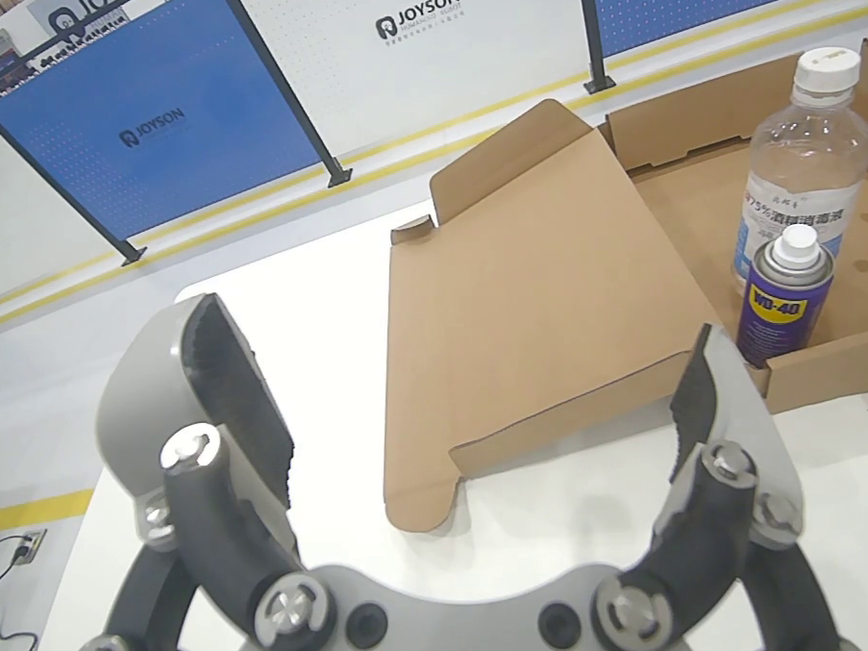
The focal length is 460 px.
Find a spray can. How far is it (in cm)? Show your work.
Pixel: (790, 279)
Opposite edges: (746, 283), (820, 309)
Apparent span = √((820 − 746)² + (309 − 283)²) = 78 px
Physical span ≈ 4.3 cm
Distance = focal length × physical span / apparent span = 460 × 4.3 / 78 = 25.4 cm
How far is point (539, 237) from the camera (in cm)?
42.8
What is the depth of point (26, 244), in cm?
280.4
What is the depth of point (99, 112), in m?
2.250
